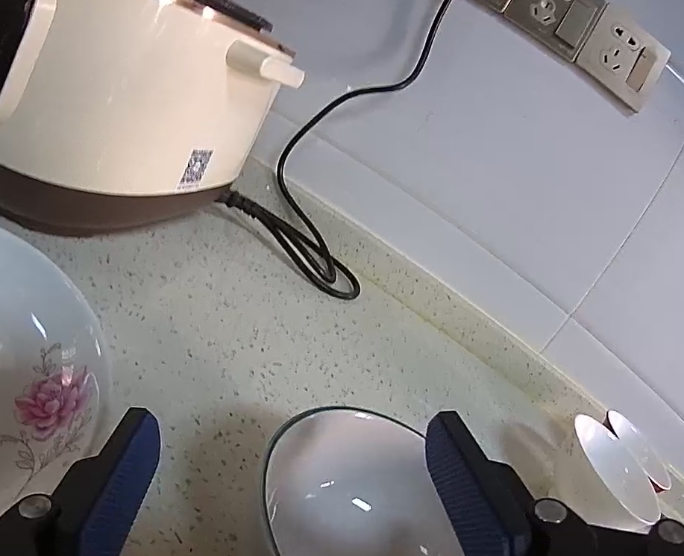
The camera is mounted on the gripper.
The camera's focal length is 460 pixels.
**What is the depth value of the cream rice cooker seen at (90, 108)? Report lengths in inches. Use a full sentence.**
The cream rice cooker seen at (90, 108) lies at roughly 7.6 inches from the camera.

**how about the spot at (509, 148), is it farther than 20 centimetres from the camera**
Yes.

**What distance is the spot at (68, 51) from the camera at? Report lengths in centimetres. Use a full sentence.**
In camera coordinates, the spot at (68, 51) has a depth of 17.2 centimetres.

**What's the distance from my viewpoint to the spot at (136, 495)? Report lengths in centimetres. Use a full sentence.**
The distance between the lens and the spot at (136, 495) is 8.7 centimetres.

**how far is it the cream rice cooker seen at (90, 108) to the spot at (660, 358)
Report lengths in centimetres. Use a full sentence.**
The spot at (660, 358) lies at a distance from the cream rice cooker seen at (90, 108) of about 56.6 centimetres.

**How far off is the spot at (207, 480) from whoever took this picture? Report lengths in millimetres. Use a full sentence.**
From the viewpoint of this photo, the spot at (207, 480) is 170 millimetres away.

